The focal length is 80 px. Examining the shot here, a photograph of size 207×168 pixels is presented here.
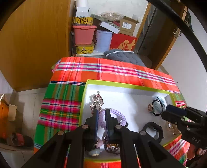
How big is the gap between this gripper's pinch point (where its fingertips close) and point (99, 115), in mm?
19

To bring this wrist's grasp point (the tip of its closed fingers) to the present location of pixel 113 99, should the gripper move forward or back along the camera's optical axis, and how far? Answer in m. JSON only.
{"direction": "forward", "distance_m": 0.051}

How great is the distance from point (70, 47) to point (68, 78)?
1.665 feet

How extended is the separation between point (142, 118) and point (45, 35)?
62.4 centimetres

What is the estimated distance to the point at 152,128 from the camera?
14.3 cm

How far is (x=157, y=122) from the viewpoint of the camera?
162mm

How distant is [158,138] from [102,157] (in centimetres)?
13.9

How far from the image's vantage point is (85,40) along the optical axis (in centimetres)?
64.3

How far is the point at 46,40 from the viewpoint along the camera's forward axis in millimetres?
335

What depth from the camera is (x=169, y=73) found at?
1307 millimetres

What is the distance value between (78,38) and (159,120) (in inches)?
31.85

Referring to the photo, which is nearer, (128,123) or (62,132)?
(62,132)

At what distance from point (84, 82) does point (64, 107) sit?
0.078 metres

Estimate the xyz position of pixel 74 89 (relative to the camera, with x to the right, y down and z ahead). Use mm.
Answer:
(-65, -2, 181)

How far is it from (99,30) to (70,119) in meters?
0.839

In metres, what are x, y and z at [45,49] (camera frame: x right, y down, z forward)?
(-0.387, -0.278, 0.389)

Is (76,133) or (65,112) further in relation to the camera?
(65,112)

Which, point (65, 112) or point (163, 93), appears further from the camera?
point (163, 93)

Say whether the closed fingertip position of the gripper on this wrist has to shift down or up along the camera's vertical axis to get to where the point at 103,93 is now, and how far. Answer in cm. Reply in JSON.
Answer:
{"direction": "up", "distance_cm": 2.8}

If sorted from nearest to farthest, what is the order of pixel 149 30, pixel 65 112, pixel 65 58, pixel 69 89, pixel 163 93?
pixel 65 112 < pixel 69 89 < pixel 163 93 < pixel 65 58 < pixel 149 30

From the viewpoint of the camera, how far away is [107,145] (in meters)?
0.115

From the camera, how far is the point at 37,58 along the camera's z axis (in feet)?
1.335

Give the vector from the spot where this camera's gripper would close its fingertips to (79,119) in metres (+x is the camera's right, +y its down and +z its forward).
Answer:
(-0.035, 0.011, -0.017)

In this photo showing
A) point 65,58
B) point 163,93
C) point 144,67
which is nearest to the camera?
point 163,93

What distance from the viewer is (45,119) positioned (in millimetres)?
124

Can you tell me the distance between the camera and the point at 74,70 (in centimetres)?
21.7

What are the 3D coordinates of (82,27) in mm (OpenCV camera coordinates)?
(-173, -542, 519)
